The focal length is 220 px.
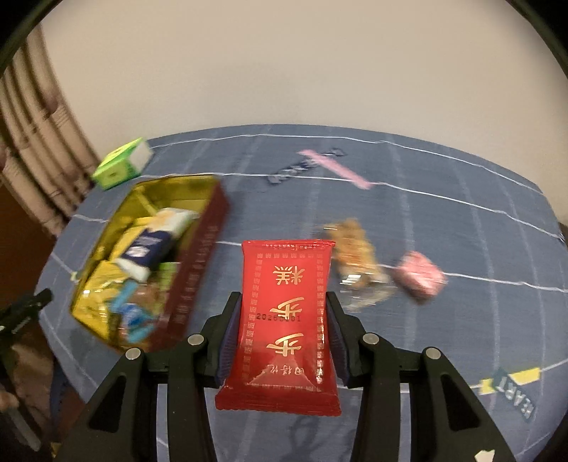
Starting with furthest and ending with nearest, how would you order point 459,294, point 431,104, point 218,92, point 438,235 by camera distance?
1. point 218,92
2. point 431,104
3. point 438,235
4. point 459,294

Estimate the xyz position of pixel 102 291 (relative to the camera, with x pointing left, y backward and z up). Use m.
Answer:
(0.212, -0.188, -0.059)

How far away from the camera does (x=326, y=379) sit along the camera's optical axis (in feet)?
0.275

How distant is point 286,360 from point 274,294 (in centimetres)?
3.5

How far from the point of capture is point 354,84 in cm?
30.2

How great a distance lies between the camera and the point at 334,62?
0.919 ft

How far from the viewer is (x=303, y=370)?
8.7cm

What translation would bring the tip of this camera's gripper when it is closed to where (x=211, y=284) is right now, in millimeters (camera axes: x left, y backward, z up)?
(80, -101, -11)

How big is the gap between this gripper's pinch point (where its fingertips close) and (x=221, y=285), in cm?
12.0

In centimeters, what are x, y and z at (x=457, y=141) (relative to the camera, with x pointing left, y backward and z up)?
(-35.1, -29.9, 20.2)

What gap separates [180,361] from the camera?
0.202 ft

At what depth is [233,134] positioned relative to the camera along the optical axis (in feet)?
1.368

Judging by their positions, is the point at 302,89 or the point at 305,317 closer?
the point at 305,317

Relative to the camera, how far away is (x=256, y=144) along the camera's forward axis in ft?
1.237

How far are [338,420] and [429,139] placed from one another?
1.542 feet

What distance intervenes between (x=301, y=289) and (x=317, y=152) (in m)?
0.287

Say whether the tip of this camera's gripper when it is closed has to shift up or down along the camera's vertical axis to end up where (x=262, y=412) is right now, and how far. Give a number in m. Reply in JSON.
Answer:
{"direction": "down", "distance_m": 0.113}

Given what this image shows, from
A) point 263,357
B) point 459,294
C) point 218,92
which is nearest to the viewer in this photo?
point 263,357

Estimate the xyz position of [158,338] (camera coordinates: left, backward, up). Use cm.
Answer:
(11.0, -15.8, -8.5)

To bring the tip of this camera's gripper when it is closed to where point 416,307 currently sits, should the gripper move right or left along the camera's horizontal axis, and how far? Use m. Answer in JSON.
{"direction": "right", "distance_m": 0.131}

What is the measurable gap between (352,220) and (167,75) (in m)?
0.523

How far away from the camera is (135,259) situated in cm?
21.5

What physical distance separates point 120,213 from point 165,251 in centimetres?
12.9

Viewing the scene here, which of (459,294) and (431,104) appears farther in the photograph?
(431,104)

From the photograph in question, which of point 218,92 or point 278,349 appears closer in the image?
point 278,349

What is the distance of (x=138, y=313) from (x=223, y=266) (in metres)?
0.110

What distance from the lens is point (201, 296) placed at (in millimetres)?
223
